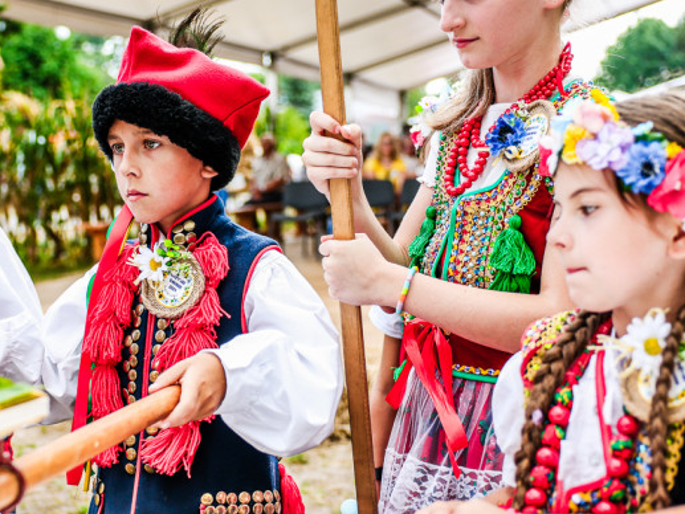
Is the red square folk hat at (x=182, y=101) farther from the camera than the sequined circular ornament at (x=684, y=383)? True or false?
true
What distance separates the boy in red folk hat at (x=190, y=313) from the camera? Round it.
The boy in red folk hat at (x=190, y=313) sits about 1.5 m away.
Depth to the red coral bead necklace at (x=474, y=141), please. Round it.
Looks like 1.5 m.
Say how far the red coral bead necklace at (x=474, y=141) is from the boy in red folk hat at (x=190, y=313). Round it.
About 0.5 m apart.
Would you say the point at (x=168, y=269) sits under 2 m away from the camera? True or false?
true
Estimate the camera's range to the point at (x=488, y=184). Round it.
Maybe 1.5 m.
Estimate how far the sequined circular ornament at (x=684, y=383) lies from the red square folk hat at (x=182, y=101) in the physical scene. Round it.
Straight line: 0.7 m.
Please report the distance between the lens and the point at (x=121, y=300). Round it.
Around 1.6 m.
